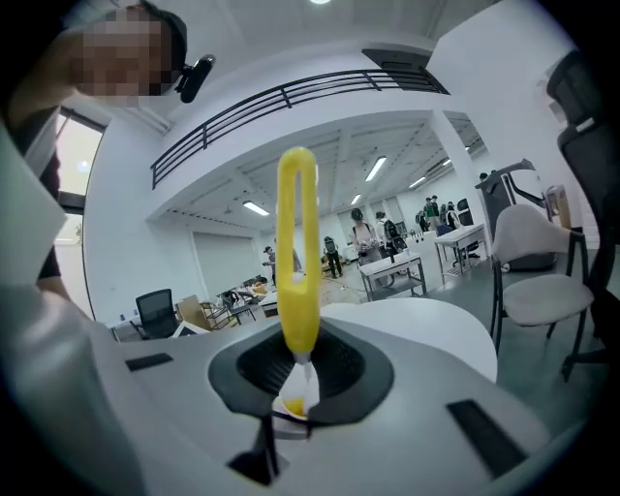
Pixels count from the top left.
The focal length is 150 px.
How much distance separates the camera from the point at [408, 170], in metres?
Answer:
4.39
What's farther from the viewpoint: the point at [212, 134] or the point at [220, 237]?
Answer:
point at [220, 237]
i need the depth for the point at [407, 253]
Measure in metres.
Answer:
1.50
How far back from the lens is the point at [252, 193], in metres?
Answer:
2.98
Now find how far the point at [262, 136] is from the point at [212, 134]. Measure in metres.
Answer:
1.18
